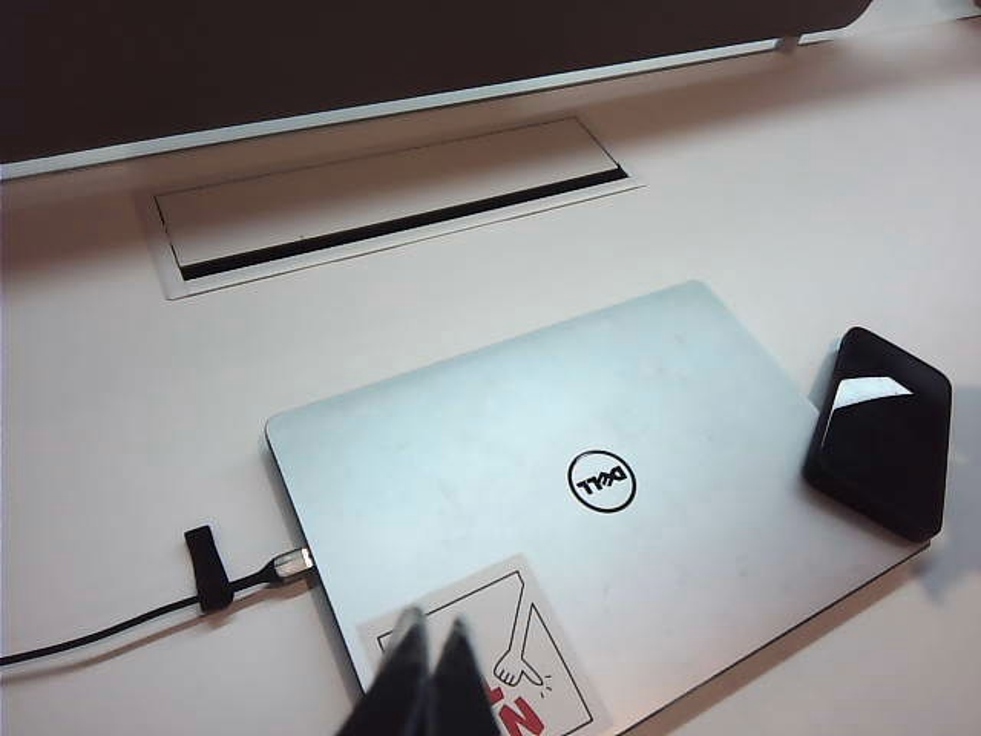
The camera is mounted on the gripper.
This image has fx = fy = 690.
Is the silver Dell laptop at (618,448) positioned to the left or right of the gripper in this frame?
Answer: Right.
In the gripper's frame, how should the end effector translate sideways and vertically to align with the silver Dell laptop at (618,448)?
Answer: 75 millimetres right / 162 millimetres down.
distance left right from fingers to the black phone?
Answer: 234 millimetres right.
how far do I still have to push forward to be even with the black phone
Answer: 285 millimetres.
